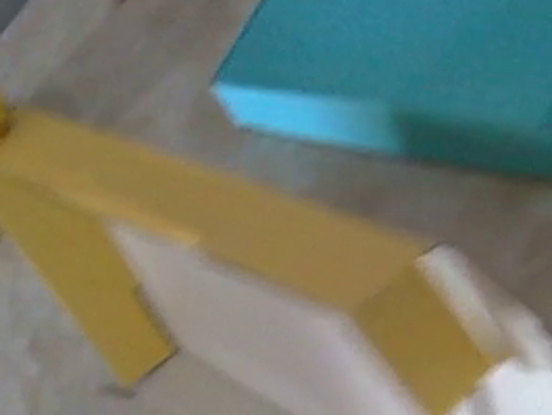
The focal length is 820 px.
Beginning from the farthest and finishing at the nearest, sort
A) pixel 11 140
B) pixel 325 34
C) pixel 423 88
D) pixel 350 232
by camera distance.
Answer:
pixel 325 34 > pixel 423 88 > pixel 11 140 > pixel 350 232

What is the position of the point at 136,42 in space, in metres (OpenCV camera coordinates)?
(-0.087, -0.103, 0.563)

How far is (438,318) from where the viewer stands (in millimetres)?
170

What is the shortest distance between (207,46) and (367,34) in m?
0.15

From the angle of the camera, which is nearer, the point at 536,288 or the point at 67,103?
the point at 536,288

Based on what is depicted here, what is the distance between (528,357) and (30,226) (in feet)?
0.68

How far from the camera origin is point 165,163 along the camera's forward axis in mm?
247

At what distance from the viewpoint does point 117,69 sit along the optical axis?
55.6 cm

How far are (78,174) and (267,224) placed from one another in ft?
0.26

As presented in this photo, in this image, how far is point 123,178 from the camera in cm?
24.6

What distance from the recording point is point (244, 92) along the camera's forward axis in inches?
16.52

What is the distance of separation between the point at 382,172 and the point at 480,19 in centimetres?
7.7

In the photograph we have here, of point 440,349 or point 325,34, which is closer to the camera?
point 440,349

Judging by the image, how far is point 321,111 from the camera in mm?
388

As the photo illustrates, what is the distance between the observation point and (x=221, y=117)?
0.47 meters

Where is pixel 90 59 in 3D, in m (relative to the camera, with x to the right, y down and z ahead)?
(-0.121, -0.096, 0.583)

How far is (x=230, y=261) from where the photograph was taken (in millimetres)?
198

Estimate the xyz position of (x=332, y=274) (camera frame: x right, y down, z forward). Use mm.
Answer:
(12, 15, 180)

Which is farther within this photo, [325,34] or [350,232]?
[325,34]

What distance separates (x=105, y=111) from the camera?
1.762ft

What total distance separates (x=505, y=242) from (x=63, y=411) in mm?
229

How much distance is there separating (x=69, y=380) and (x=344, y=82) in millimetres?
198

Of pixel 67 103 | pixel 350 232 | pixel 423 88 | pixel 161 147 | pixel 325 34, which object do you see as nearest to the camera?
pixel 350 232
